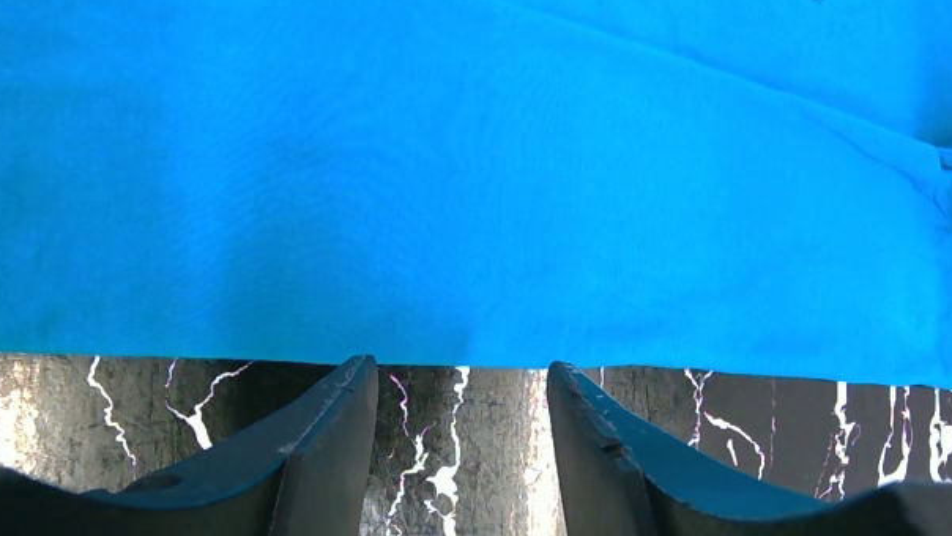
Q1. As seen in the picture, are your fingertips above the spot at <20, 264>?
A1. No

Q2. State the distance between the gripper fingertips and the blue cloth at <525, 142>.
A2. About 9.4cm

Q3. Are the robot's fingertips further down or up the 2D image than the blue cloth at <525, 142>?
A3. Down

